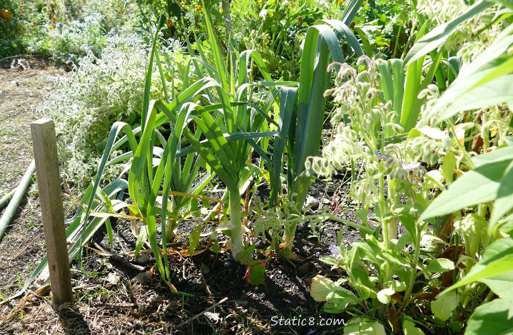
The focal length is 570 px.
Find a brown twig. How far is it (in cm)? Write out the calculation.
Location: (121, 259)
Endpoints: (94, 245), (143, 270)
Size in pixels = sqrt((143 - 94)^2 + (270 - 245)^2) = 55 px
True size: about 10.9 cm
Distance = focal length * true size / size in pixels = 570 * 10.9 / 55 = 113.0 cm
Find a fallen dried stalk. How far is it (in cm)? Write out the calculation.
Location: (203, 311)
Endpoints: (176, 327), (227, 297)
Size in pixels = sqrt((227 - 176)^2 + (327 - 297)^2) = 59 px
True size: about 10.5 cm
Distance = focal length * true size / size in pixels = 570 * 10.5 / 59 = 101.4 cm
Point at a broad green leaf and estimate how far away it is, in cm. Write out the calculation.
Location: (325, 288)
Endpoints: (310, 286), (355, 295)
Size in pixels = sqrt((355 - 310)^2 + (295 - 286)^2) = 46 px
True size: about 7.6 cm
Distance = focal length * true size / size in pixels = 570 * 7.6 / 46 = 94.2 cm
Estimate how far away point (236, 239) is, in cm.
106.3
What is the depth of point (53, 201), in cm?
94.4
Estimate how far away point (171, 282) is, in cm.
106.5
